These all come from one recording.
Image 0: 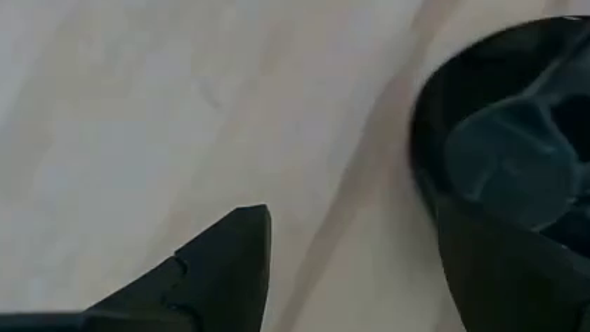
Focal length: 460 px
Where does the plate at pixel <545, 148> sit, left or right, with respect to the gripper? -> Right
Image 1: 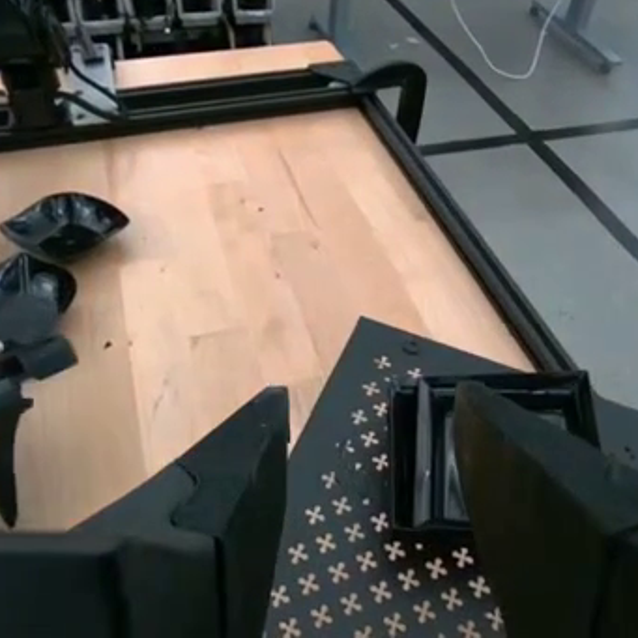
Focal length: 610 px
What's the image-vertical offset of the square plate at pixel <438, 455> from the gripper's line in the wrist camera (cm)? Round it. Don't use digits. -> Down: seven centimetres
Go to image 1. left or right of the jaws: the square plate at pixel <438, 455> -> Right
